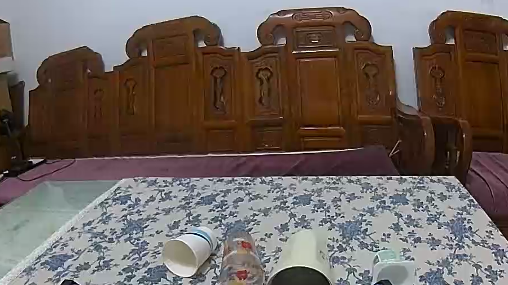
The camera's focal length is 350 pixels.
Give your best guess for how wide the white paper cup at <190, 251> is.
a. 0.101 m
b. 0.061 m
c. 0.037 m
b. 0.061 m
